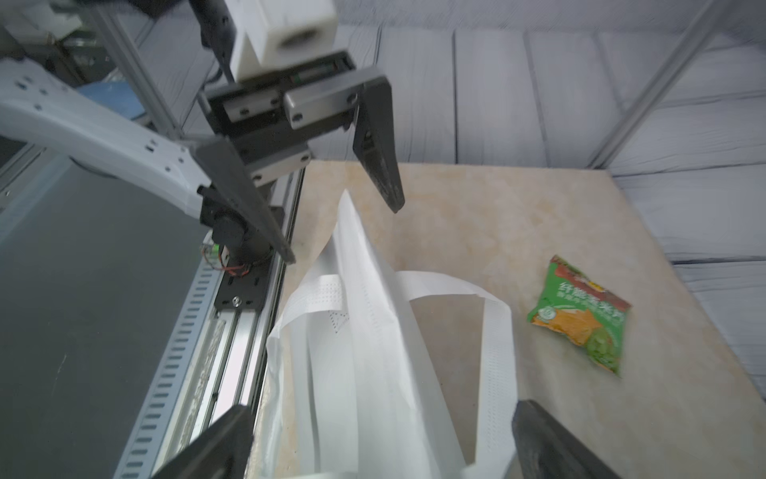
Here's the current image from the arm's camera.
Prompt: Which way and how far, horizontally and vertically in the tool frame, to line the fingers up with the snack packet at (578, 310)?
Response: 0.284 metres to the right, then 0.150 metres down

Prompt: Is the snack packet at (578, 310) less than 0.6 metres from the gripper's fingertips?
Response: yes

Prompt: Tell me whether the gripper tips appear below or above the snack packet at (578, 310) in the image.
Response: below

